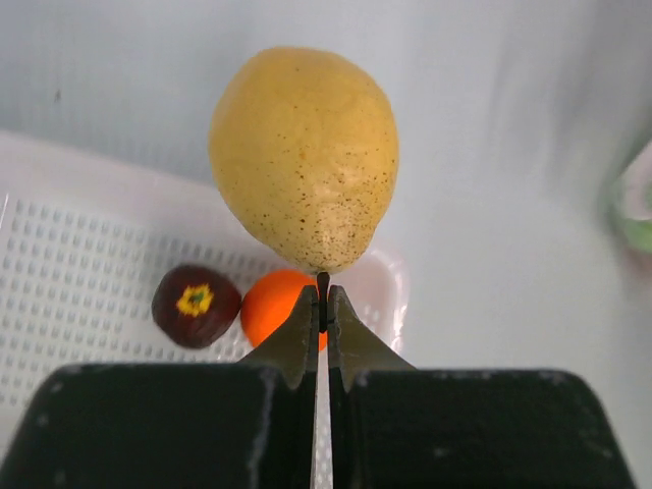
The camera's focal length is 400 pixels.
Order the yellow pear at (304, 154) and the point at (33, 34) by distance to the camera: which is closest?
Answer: The closer one is the yellow pear at (304, 154).
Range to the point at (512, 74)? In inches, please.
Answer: Roughly 13.8 inches from the viewpoint.
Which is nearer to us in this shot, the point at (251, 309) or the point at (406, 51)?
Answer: the point at (251, 309)
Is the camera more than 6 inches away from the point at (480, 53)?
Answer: Yes.
